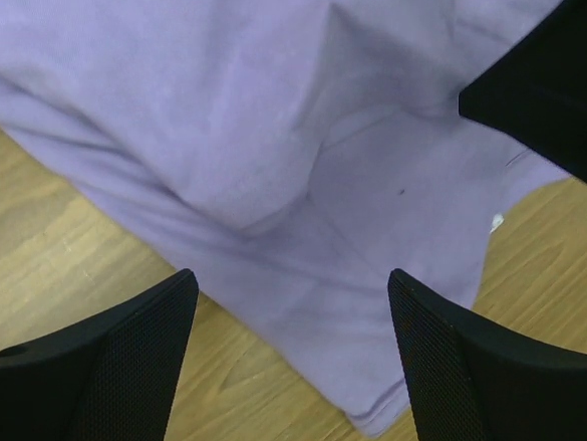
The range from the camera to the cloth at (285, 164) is nine inches.
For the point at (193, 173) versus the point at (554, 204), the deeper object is the point at (554, 204).
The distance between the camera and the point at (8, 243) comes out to eight inches.
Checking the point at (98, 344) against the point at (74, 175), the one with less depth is the point at (98, 344).
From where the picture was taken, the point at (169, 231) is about eight inches away.
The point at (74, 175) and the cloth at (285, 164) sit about four inches from each other.
